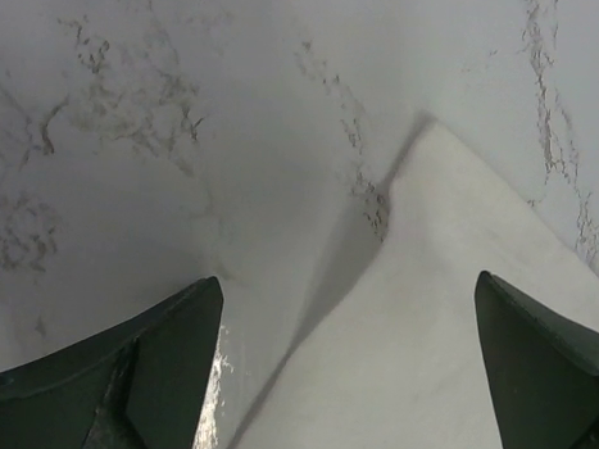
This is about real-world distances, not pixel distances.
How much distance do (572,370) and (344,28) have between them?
123 mm

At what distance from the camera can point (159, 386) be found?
105 mm

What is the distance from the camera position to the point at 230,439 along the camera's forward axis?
168mm

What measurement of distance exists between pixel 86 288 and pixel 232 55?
76 millimetres

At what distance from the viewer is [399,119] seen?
0.175 meters

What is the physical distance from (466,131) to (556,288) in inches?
3.90

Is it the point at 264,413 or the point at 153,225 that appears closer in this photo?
the point at 153,225

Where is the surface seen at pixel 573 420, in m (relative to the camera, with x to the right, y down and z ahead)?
(0.045, 0.032, 0.079)

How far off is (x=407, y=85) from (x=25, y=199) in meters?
0.122

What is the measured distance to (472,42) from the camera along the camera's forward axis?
0.183 meters

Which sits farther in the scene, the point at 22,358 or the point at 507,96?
the point at 507,96

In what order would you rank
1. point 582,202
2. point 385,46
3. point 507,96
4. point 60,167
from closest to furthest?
point 60,167, point 385,46, point 507,96, point 582,202

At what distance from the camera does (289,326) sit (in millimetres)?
170

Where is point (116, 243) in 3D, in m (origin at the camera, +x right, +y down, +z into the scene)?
(-0.049, 0.005, 0.142)

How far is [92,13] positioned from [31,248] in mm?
61

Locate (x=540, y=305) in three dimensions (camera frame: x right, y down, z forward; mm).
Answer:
(56, 19, 112)

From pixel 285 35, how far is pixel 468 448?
193 millimetres

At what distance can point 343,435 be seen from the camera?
189 millimetres

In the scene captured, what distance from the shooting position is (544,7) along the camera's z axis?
0.645 ft

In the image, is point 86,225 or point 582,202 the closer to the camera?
point 86,225

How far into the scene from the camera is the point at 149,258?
0.480 feet

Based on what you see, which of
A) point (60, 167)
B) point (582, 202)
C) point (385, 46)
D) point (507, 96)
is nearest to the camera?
point (60, 167)

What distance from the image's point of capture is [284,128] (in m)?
0.157
